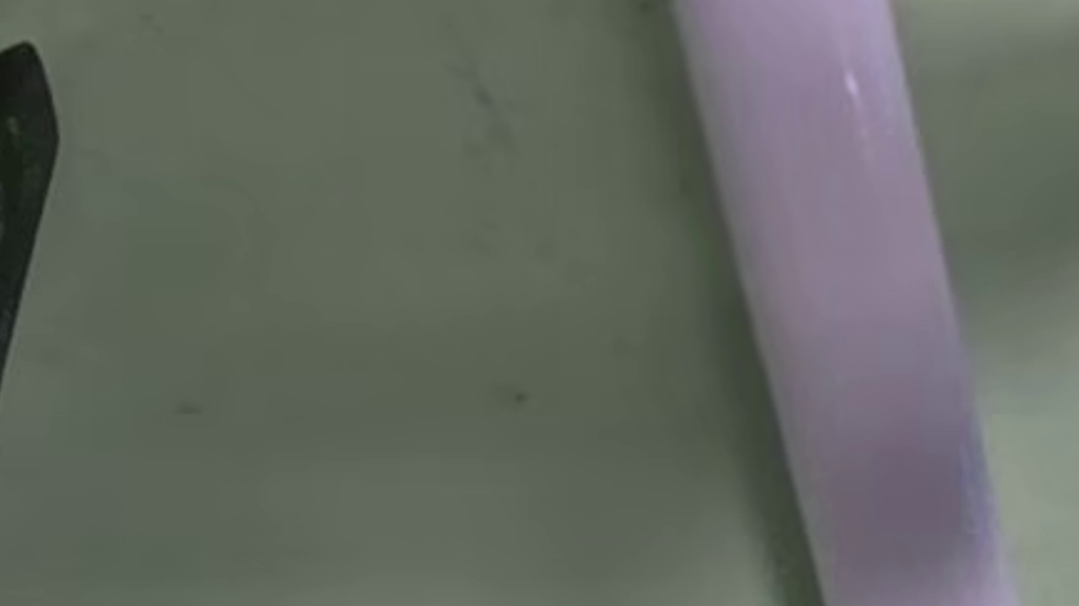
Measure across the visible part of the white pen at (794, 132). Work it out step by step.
True span ~ 1.5 cm
Endpoints: (708, 152), (910, 107)
Span in pixels = sqrt((910 - 708)**2 + (152 - 107)**2) = 207 px
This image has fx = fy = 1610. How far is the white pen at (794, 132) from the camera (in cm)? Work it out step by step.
Depth = focal length * true span / span in pixels = 1610 * 1.5 / 207 = 11.7 cm
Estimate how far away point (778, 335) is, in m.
0.124
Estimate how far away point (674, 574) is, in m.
0.143
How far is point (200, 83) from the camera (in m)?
0.131
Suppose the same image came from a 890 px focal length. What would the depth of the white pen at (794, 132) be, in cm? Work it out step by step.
Depth = focal length * true span / span in pixels = 890 * 1.5 / 207 = 6.4 cm
